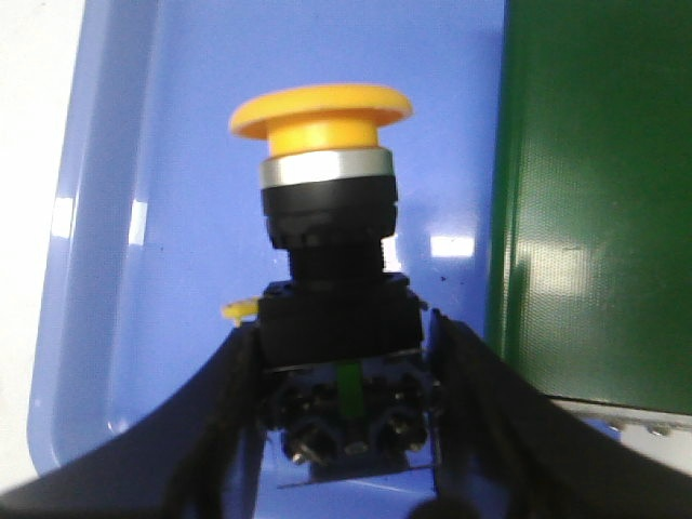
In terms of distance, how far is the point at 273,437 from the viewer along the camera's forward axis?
11.7 centimetres

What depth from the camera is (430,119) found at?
0.27 m

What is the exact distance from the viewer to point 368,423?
0.11 metres

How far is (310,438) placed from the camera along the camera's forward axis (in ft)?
0.35

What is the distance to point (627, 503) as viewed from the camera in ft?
0.19

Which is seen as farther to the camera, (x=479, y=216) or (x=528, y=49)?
(x=479, y=216)

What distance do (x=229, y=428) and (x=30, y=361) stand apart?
0.26 metres

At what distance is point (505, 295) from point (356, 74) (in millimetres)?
145

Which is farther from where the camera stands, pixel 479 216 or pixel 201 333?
pixel 201 333

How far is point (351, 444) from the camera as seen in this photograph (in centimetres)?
10.8

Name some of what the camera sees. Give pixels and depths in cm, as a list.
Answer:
- blue tray [114, 323]: 28.2 cm
- button [331, 270]: 11.0 cm

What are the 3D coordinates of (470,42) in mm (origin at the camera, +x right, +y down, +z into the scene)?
(61, -95, 264)

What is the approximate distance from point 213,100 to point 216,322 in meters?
0.12

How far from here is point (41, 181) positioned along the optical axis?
300 mm

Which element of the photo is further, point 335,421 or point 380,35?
point 380,35

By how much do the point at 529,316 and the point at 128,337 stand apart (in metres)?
0.21

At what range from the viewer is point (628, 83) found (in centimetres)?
18.5

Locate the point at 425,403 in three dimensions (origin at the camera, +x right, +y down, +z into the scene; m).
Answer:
(0.016, 0.035, 0.109)
